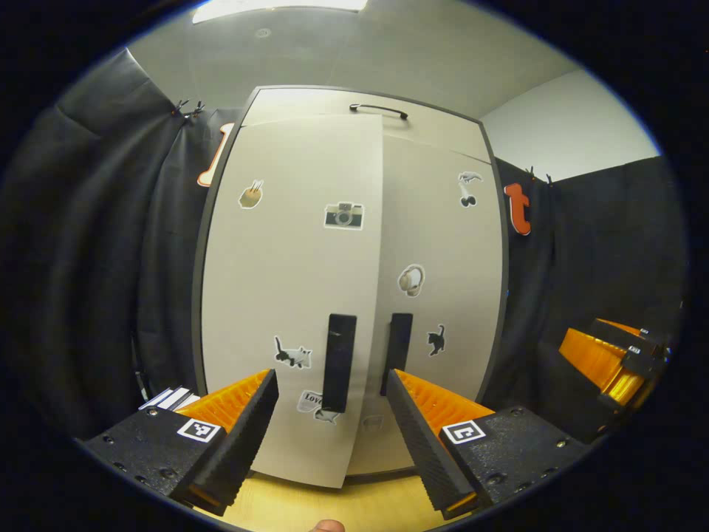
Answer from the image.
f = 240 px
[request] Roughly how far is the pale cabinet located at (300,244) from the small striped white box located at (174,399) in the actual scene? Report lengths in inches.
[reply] Approx. 22.1 in
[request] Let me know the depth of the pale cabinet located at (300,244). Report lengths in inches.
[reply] Approx. 11.7 in
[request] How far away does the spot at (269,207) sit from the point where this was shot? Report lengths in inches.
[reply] Approx. 11.8 in
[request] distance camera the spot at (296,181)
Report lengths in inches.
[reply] Approx. 11.9 in
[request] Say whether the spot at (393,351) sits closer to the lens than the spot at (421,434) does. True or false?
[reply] False
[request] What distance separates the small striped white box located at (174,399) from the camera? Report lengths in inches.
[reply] Approx. 14.5 in
